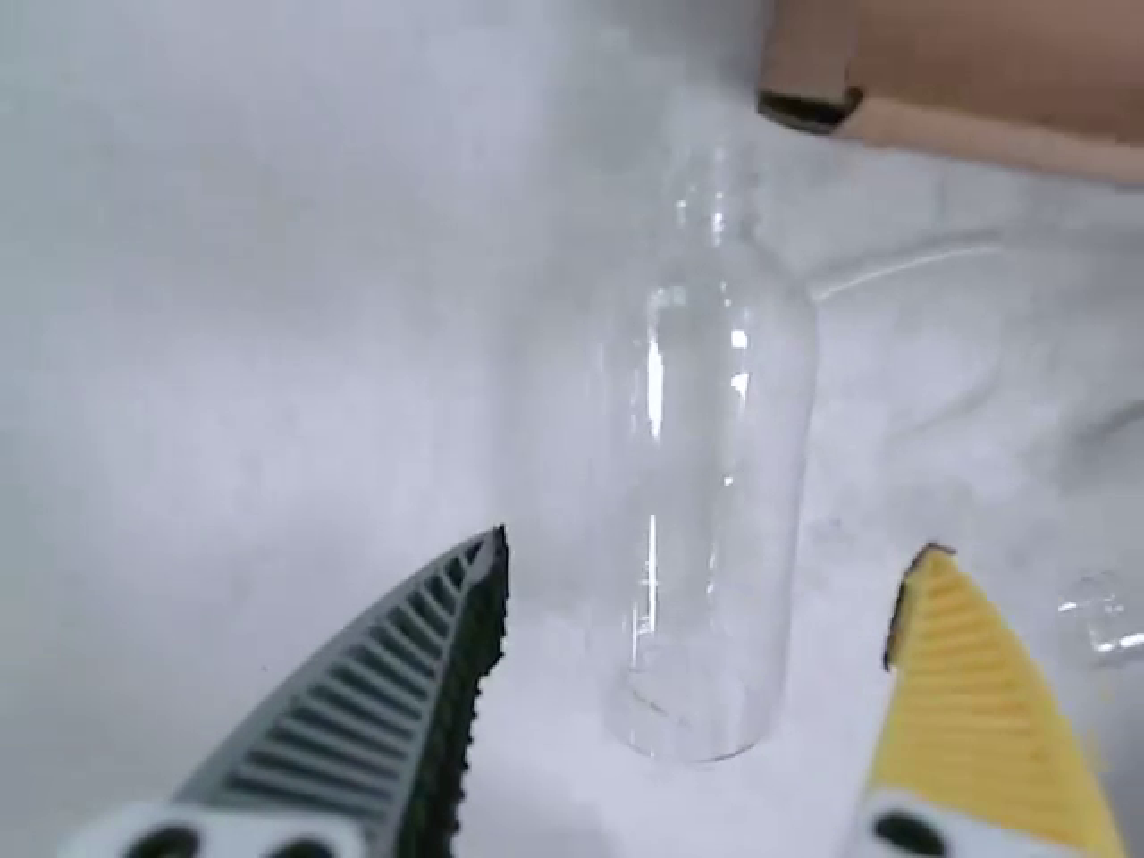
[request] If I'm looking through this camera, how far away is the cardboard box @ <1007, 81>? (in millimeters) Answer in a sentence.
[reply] The range from the camera to the cardboard box @ <1007, 81> is 143 millimeters.
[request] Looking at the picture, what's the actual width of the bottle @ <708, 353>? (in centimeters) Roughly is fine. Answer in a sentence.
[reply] For the bottle @ <708, 353>, the width is 4 centimeters.
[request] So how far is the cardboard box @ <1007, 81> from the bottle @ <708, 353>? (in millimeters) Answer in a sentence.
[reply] The direct distance between the cardboard box @ <1007, 81> and the bottle @ <708, 353> works out to 71 millimeters.
